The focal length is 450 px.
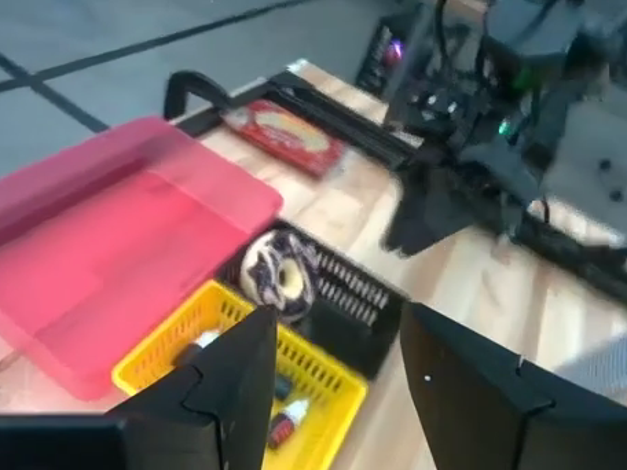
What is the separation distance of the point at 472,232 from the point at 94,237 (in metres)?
0.481

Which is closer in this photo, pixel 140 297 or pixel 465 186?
pixel 465 186

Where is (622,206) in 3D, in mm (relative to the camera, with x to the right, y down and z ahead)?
(1914, -174, 2782)

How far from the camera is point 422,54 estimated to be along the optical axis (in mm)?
2103

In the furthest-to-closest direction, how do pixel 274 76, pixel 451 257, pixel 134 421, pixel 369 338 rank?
pixel 274 76 → pixel 451 257 → pixel 369 338 → pixel 134 421

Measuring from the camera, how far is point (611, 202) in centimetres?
277.0

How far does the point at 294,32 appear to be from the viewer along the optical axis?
3.262 m

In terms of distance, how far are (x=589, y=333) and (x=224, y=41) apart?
2.780 metres

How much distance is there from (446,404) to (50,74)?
2.463 meters

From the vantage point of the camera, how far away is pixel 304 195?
0.574 metres

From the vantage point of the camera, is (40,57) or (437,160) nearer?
(437,160)

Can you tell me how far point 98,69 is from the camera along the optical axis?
7.214 ft

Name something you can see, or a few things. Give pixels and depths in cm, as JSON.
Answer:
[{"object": "black basket", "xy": [351, 315], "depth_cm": 45.4}]

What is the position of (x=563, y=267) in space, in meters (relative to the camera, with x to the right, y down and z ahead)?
(0.352, 0.046, 0.631)

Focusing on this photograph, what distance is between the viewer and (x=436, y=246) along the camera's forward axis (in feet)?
1.909

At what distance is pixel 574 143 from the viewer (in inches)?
128.02

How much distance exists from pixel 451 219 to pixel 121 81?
222.2 cm

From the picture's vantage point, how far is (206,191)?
497 millimetres
